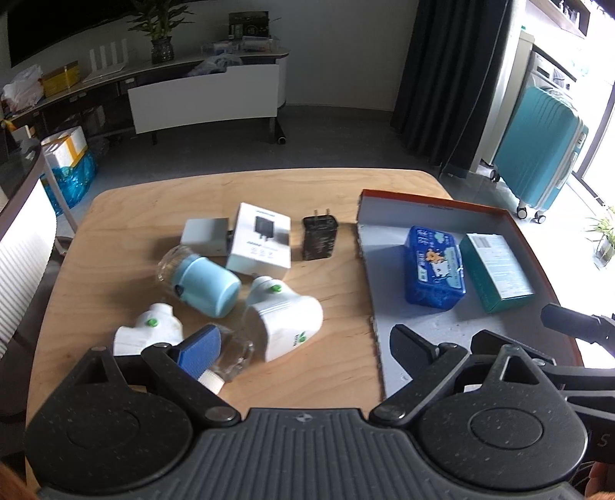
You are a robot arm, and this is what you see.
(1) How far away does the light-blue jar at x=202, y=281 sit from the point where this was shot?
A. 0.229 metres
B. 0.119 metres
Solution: A
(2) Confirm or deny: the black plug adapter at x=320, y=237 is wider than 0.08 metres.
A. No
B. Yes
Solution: A
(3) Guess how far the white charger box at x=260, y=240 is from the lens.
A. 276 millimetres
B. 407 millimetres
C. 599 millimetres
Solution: A
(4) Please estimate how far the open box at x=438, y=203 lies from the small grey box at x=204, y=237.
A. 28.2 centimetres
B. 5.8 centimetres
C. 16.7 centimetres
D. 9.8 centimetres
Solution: A
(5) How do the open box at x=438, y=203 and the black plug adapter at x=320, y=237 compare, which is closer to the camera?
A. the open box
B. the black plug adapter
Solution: B
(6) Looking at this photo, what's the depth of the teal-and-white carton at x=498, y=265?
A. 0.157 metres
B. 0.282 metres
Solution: B
